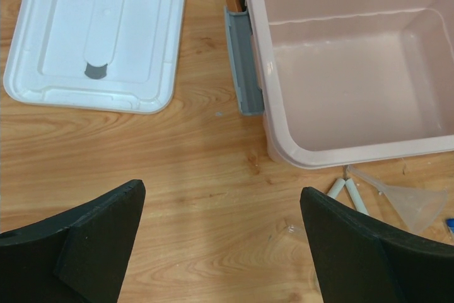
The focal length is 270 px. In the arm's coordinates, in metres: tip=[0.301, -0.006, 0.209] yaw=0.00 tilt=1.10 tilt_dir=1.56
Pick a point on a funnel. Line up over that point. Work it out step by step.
Funnel: pixel (413, 202)
Spot straight below the gripper: (220, 205)
Gap right in the picture ≈ 0.251 m
Gap up in the picture ≈ 0.007 m
Picture right, in the arm's axes = (cos(yaw), sin(yaw)) = (cos(0.00), sin(0.00)) = (1.000, 0.000)
Picture up, in the arm's axes = (-sin(yaw), cos(yaw)) = (0.000, 1.000)
Move = gap right × picture right + gap up × picture up = 0.251 × (1.000, 0.000) + 0.007 × (0.000, 1.000) = (0.251, 0.007) m
Target = tip + move = (0.301, -0.006) + (0.251, 0.007) = (0.552, 0.001) m
Length of the move = √(0.251² + 0.007²) = 0.251 m
Lined up to begin with (within 0.02 m)? 0.251 ≥ 0.02, so no
